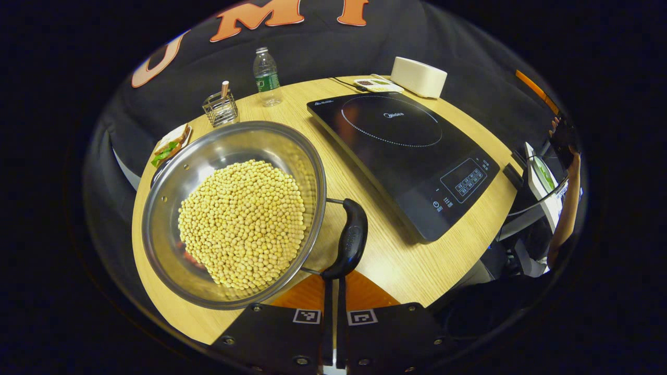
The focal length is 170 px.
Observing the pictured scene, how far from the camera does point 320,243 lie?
0.606ft

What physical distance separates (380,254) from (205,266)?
0.735 ft

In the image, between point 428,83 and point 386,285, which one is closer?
point 386,285

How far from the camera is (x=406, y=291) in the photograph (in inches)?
5.64

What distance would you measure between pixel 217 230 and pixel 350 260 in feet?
0.603

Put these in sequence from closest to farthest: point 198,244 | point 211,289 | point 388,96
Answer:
1. point 211,289
2. point 198,244
3. point 388,96

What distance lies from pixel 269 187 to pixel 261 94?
0.354 metres

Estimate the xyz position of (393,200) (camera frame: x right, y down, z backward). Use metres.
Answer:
(0.063, 0.011, -0.167)

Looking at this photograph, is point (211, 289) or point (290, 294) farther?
point (211, 289)

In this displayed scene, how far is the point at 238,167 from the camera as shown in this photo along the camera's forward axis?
23.1 cm

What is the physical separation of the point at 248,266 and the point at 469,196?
0.287 meters

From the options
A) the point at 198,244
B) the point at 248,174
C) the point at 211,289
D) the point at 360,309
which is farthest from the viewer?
the point at 248,174

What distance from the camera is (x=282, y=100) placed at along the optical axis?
408mm

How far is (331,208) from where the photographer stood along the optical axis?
0.210 meters

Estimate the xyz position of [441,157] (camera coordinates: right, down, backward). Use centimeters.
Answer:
(15.6, -5.5, -20.0)

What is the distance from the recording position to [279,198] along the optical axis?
0.205 meters

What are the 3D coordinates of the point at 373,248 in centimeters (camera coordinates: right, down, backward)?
(4.6, 7.6, -17.8)

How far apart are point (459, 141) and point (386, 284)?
28.2 cm

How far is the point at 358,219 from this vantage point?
0.411 ft

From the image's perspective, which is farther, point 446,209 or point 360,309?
point 446,209

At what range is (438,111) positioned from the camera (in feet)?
1.293

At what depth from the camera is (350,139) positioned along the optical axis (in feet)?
0.724

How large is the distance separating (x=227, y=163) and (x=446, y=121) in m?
0.426
